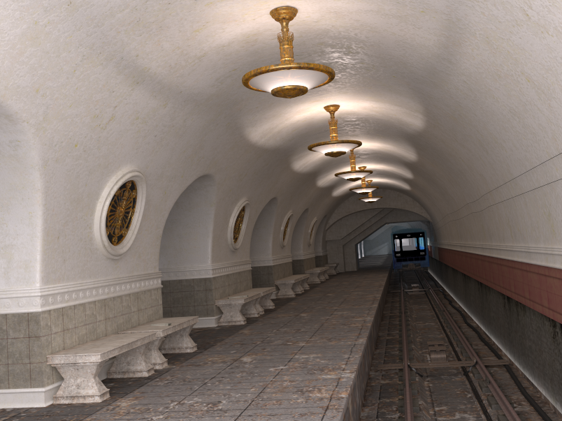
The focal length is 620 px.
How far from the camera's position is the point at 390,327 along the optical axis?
693 inches

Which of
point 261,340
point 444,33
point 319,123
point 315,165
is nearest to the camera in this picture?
point 444,33

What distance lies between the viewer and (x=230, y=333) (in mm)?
11147

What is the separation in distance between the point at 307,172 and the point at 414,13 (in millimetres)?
11858

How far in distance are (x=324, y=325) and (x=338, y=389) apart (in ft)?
16.5

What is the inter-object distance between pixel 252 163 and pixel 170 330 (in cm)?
525

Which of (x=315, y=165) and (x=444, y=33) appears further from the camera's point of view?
(x=315, y=165)

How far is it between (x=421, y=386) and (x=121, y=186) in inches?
235

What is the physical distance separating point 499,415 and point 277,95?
511cm

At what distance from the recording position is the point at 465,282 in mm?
19535

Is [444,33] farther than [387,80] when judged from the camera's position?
No

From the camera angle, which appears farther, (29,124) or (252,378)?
(252,378)

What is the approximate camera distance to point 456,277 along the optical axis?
74.5 ft

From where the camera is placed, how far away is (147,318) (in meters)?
9.17

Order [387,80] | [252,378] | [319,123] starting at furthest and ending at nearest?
[319,123]
[387,80]
[252,378]

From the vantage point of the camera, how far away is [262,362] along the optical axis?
26.3 feet

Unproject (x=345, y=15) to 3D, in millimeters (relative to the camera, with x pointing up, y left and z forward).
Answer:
(2149, -713, 6788)

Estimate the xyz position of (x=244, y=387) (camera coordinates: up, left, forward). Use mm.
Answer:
(-1885, 388, 6621)

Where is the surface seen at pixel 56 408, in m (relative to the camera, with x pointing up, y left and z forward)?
(-2.00, 2.27, 6.36)

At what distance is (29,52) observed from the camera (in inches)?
204

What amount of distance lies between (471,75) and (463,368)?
22.5 ft

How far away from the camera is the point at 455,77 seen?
7434mm

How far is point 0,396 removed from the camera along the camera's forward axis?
6.58 m
